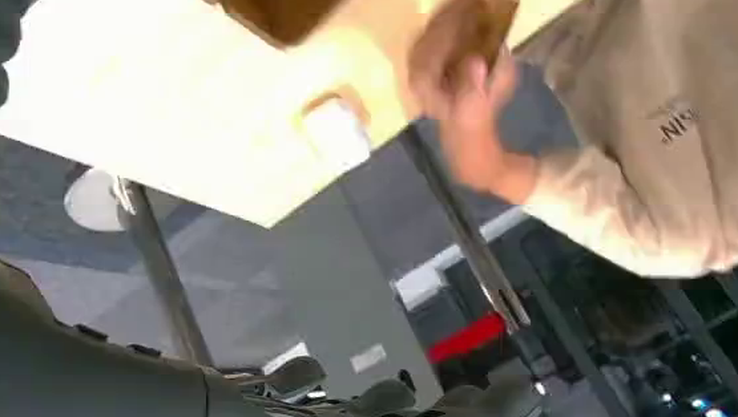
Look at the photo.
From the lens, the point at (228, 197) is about 23 inches away.
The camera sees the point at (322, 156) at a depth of 22 inches.
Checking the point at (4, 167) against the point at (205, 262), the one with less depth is the point at (4, 167).
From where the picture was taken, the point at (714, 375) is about 124 inches away.
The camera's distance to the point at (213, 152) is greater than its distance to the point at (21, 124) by 5 inches.
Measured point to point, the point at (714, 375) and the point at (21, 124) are 144 inches apart.
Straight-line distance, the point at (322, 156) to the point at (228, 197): 4 inches.
